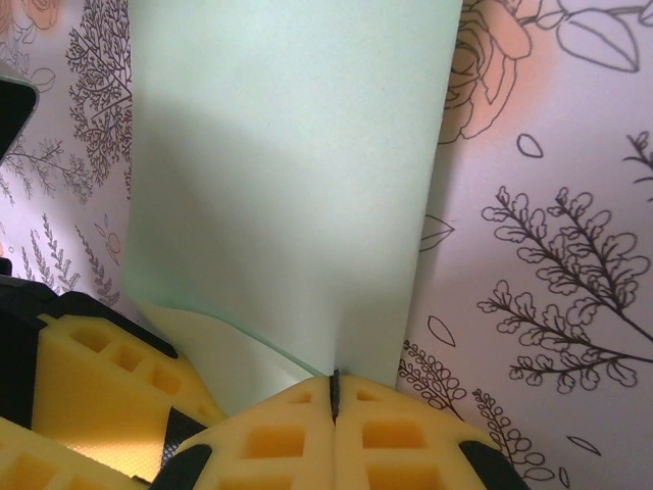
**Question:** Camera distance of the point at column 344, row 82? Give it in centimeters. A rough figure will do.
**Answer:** 8 centimeters

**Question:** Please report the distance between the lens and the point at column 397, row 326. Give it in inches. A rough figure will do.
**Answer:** 3 inches

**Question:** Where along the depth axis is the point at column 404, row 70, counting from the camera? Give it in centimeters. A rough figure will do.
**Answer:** 7 centimeters

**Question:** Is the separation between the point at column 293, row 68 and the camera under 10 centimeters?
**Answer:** Yes

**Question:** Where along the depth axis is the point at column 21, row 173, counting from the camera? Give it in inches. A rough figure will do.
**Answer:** 7 inches

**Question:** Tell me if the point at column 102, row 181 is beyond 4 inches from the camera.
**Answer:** Yes

